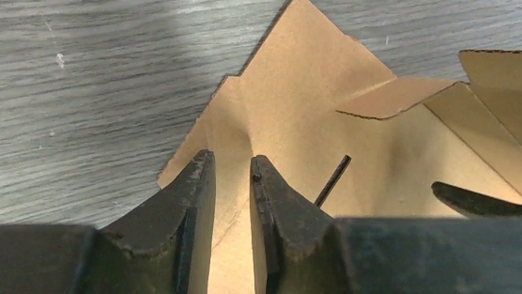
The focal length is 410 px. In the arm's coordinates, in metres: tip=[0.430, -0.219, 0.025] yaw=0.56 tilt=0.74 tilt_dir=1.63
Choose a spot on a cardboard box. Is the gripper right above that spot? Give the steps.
Cardboard box: pixel (519, 135)
Spot straight below the gripper: (223, 155)
Error right in the image ≈ 0.118 m
Error up in the image ≈ 0.003 m
Image right, in the arm's axes = (cos(yaw), sin(yaw)) = (cos(0.56), sin(0.56)) = (0.847, 0.531)
Image up, in the arm's axes = (-sin(yaw), cos(yaw)) = (-0.531, 0.847)
Move = error right · image right + error up · image up = 0.118 · (0.847, 0.531) + 0.003 · (-0.531, 0.847) = (0.098, 0.065) m
Target = tip + move = (0.430, -0.219) + (0.098, 0.065) = (0.528, -0.154) m
Length of the move = √(0.098² + 0.065²) = 0.118 m
Lined up (within 0.02 m)? 0.118 ≥ 0.02, so no
